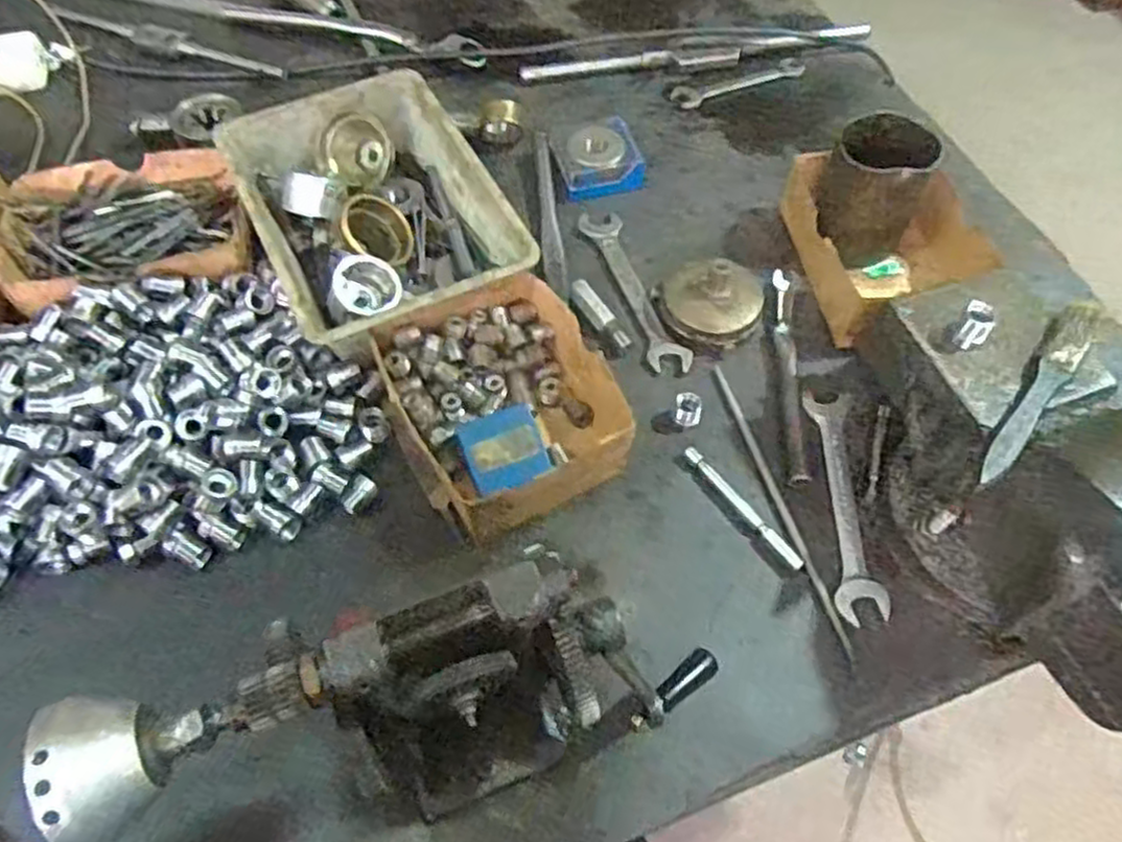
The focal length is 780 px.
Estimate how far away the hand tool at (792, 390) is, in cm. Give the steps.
Opposite edges: (778, 269), (796, 485)
True size parallel to the image plane: about 16.1 cm
Apparent size = sqrt((796 - 778)^2 + (485 - 269)^2) = 217 px
Distance from the camera = focal length * true size / apparent size = 780 * 16.1 / 217 = 57.9 cm
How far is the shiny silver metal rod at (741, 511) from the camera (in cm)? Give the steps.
Opposite edges: (681, 452), (799, 574)
True size parallel to the image plane: about 11.4 cm
Apparent size = sqrt((799 - 681)^2 + (574 - 452)^2) = 170 px
Distance from the camera = focal length * true size / apparent size = 780 * 11.4 / 170 = 52.3 cm
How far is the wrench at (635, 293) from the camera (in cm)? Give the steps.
Opposite edges: (590, 215), (677, 376)
True size parallel to the image plane: about 14.7 cm
Apparent size = sqrt((677 - 590)^2 + (376 - 215)^2) = 183 px
Distance from the camera = focal length * true size / apparent size = 780 * 14.7 / 183 = 62.7 cm
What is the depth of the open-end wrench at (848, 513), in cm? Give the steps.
Opposite edges: (811, 394), (858, 628)
True size parallel to the image plane: about 16.2 cm
Apparent size = sqrt((858 - 811)^2 + (628 - 394)^2) = 239 px
Distance from the camera = focal length * true size / apparent size = 780 * 16.2 / 239 = 52.9 cm
